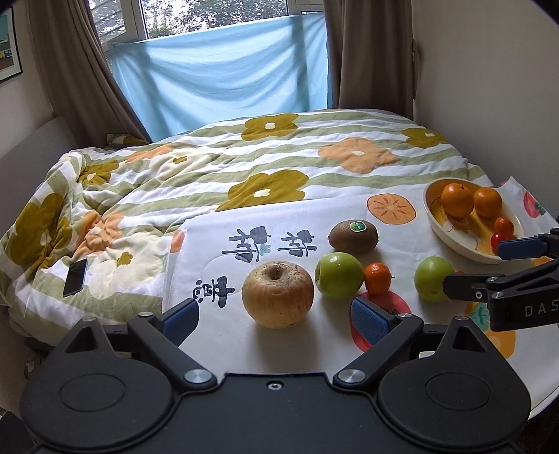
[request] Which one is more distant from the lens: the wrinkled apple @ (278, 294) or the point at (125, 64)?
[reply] The point at (125, 64) is the farther one.
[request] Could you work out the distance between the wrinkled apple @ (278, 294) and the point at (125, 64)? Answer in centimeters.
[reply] Somewhere around 169.1 centimeters.
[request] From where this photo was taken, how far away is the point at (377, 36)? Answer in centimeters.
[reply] It's 103.7 centimeters away.
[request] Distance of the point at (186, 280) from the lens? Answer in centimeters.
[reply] Approximately 33.4 centimeters.
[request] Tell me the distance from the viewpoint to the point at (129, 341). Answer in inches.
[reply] About 3.3 inches from the camera.
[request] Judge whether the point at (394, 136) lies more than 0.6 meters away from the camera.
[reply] yes
